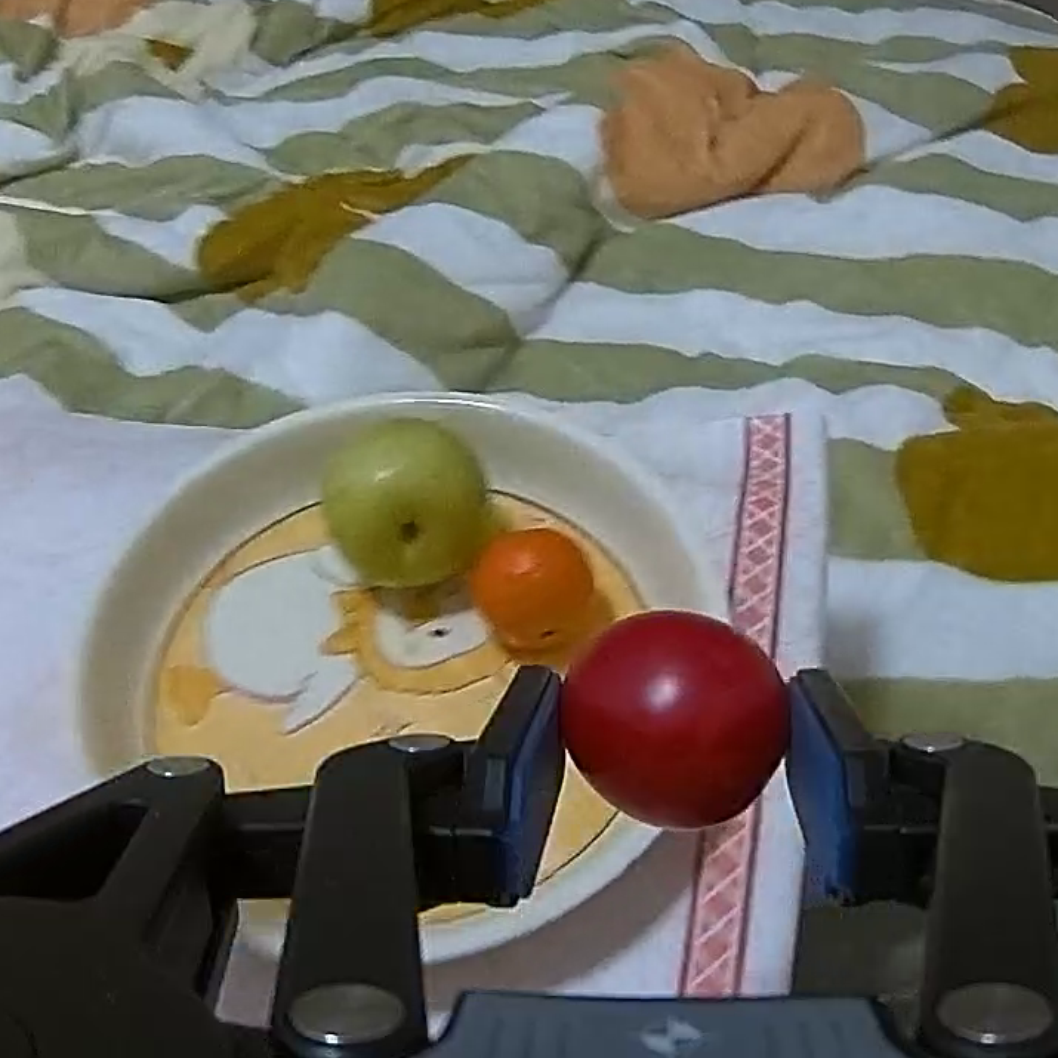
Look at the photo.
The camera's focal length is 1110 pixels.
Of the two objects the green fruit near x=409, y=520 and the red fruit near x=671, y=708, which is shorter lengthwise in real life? The red fruit.
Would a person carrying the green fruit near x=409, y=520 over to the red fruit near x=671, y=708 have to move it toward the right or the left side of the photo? Right.
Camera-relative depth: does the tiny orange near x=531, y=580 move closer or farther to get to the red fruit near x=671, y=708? Closer.
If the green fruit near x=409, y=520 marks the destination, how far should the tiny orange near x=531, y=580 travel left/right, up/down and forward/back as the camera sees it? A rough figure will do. Left by 0.04 m; up by 0.02 m; forward by 0.01 m.
